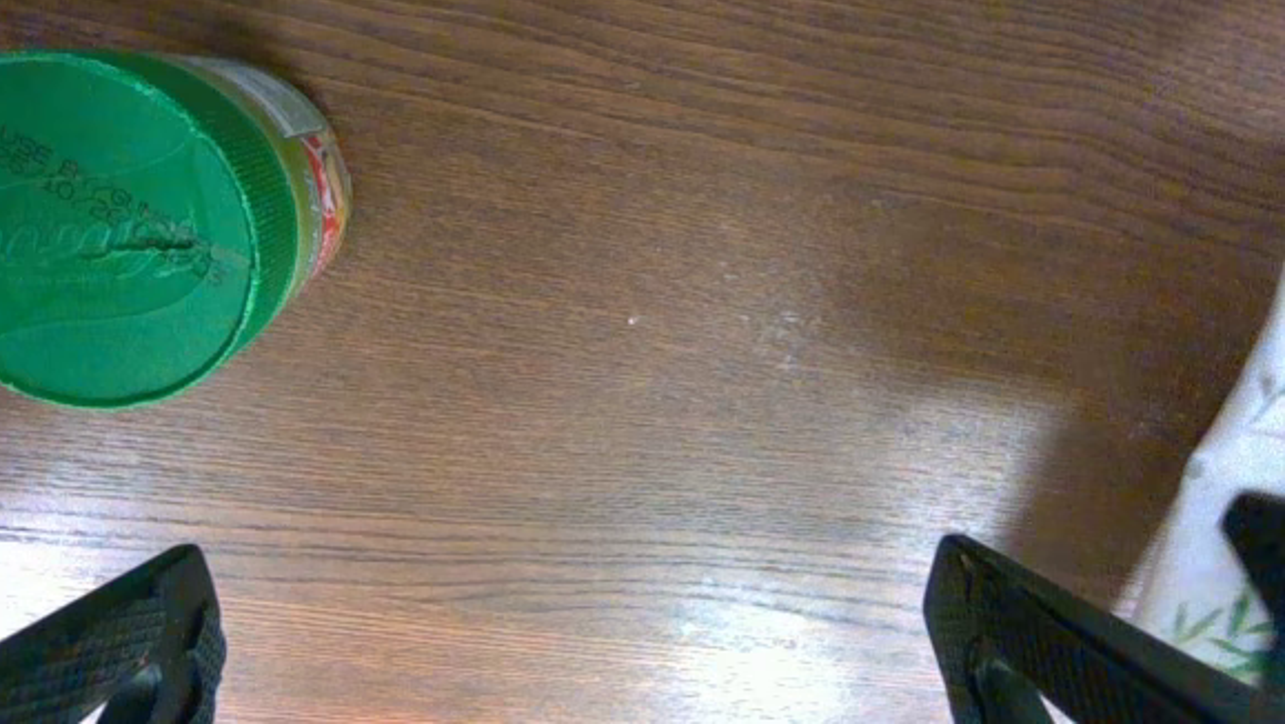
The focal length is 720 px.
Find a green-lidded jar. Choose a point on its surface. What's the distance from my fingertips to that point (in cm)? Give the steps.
Where the fingertips would meet: at (569, 581), depth ≈ 9.5 cm
Green-lidded jar: at (109, 205), depth ≈ 12.8 cm
Ahead = object depth − fingertip depth = 12.8 − 9.5 = 3.3 cm
Right of the fingertips ≈ -8.3 cm
Down from the fingertips ≈ -5.5 cm
Total distance = √(ahead² + right² + down²) = √(3.3² + (-8.3)² + (-5.5)²) = 10.5 cm
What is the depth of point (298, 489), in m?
0.240
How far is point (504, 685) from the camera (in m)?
0.272
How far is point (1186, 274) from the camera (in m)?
0.240
